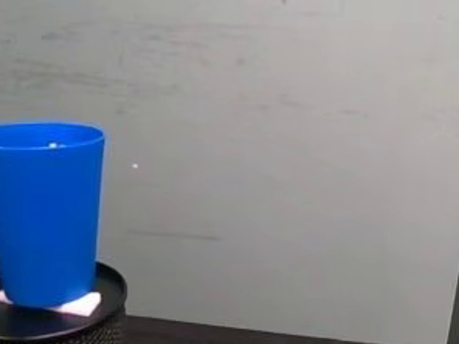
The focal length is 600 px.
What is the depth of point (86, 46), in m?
0.719
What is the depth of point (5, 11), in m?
0.717
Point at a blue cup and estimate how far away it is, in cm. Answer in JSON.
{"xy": [37, 168], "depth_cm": 25.9}
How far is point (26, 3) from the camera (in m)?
0.711
